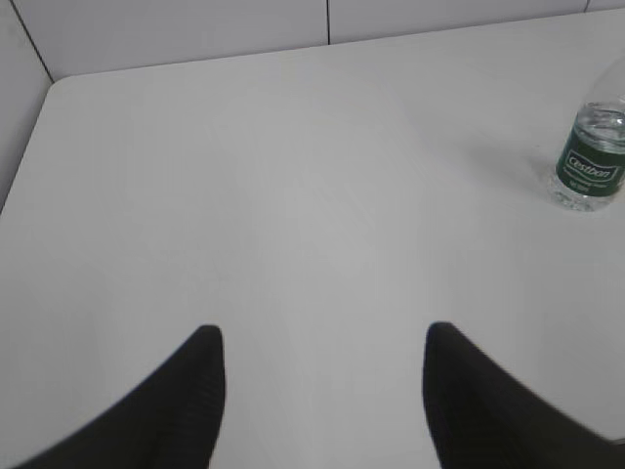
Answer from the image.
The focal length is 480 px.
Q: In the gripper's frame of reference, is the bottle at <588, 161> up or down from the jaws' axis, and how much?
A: down: 1.2 inches
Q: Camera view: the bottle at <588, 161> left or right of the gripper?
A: right
